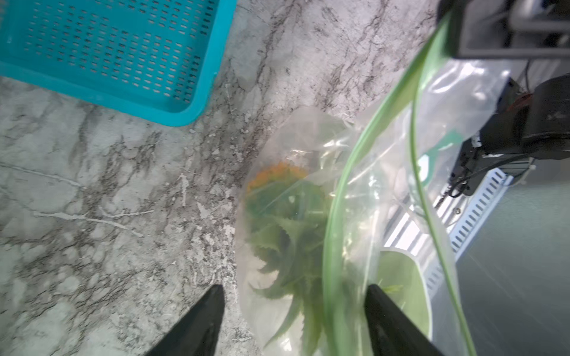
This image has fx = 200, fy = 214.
the teal basket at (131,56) left-right relation to gripper: left
TCP approach offset of the teal basket: 0.27m
